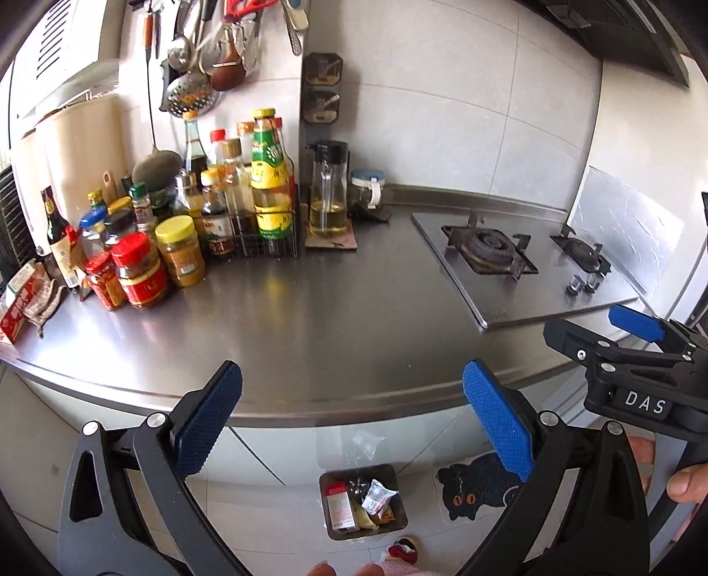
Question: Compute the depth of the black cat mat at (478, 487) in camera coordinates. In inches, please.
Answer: 31.1 in

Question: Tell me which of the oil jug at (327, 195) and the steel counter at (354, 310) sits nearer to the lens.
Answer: The steel counter

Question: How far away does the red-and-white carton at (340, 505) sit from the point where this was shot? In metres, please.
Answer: 0.535 m

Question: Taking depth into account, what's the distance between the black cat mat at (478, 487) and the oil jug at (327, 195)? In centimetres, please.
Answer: 117.2 cm

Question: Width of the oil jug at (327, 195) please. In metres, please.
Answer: 0.069 m

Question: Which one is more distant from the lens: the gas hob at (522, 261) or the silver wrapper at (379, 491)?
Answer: The silver wrapper

